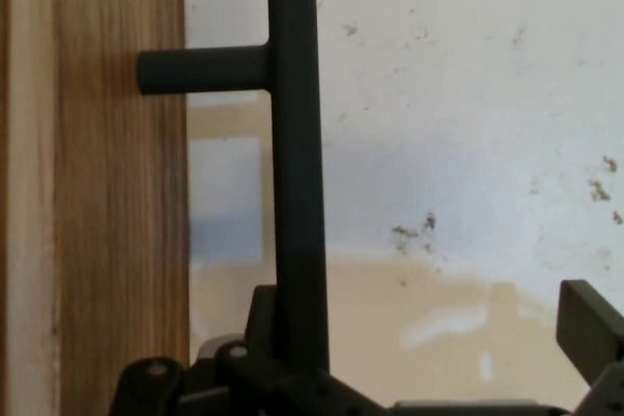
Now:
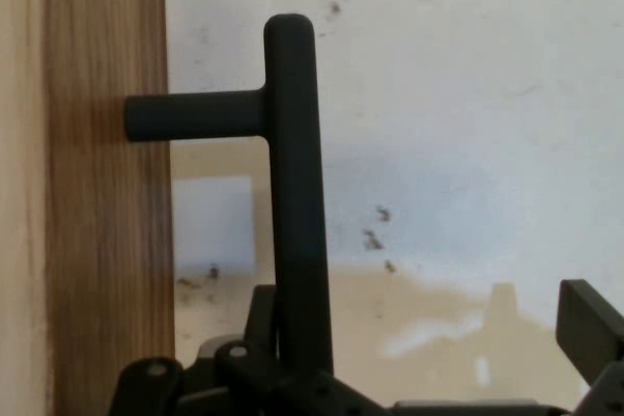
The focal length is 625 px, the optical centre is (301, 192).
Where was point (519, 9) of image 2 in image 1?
out of view
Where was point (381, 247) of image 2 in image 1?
[607, 198]
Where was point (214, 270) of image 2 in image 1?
[431, 218]
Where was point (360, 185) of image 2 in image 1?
[584, 135]
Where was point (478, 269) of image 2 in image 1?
out of view
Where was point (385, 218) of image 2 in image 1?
[611, 169]
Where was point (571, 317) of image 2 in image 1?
on the gripper
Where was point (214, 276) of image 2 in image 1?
[431, 224]
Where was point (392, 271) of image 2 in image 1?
[618, 222]
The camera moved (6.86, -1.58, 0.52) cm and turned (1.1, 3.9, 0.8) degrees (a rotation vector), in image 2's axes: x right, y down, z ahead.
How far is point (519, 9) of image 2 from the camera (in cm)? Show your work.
In image 1: out of view, so can't triangulate
Depth ≈ 24.9 cm
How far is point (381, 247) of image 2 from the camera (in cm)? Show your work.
In image 1: (607, 198)
Lens distortion: small
Corrected for the turn = (607, 198) rotated by (-1.1, -3.9, -0.8) degrees = (556, 206)
Shift in x = 556 - 381 = 175 px
Pixels from centre = 556 - 301 = 255 px
Depth = (focal length * move right - pixels from centre * move ahead) / shift = (625 * 6.86 - 255 * 0.52) / 175 = (4287.5 - 132.6) / 175 = 4154.9 / 175 = 23.7 cm
